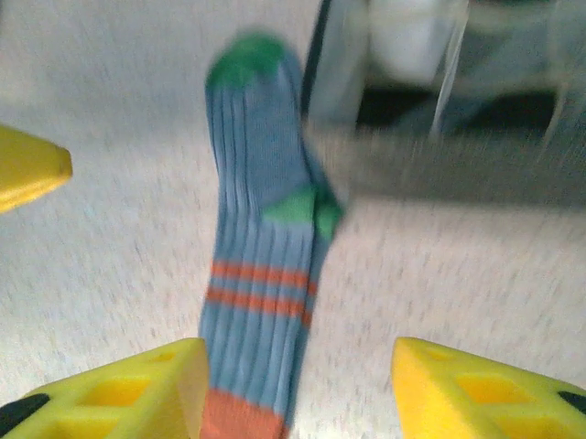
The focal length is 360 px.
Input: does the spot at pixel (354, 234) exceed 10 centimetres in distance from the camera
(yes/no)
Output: yes
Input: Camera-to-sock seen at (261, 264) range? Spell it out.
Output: twenty-six centimetres
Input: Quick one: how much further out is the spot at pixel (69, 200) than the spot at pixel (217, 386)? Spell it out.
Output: ten centimetres
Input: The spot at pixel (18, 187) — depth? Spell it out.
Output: fourteen centimetres
